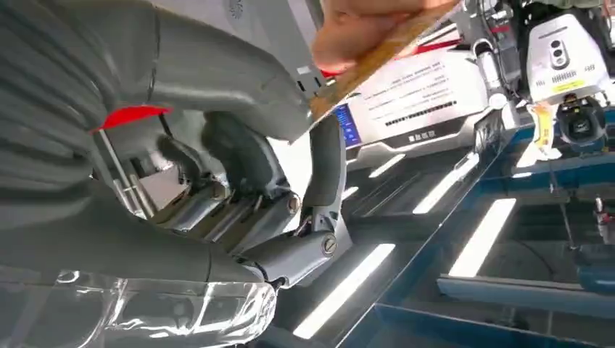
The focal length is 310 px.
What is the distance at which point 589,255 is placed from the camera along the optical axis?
167.1 centimetres

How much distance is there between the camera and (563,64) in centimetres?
145.4

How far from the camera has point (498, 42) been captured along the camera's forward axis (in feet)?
5.70

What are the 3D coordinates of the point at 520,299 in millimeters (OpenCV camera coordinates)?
(1406, 821, 2058)

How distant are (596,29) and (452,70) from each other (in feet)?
25.56

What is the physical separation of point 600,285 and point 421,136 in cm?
794.8

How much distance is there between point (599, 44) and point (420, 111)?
8114 millimetres

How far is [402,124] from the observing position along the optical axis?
9499 millimetres

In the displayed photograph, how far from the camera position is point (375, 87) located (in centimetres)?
956.5

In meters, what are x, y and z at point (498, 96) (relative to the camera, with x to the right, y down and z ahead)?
(1.073, -0.453, 1.753)

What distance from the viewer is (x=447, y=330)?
2.08 m

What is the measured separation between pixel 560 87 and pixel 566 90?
0.108 ft

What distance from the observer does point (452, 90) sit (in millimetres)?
8559

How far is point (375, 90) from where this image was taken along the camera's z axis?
960.1 centimetres

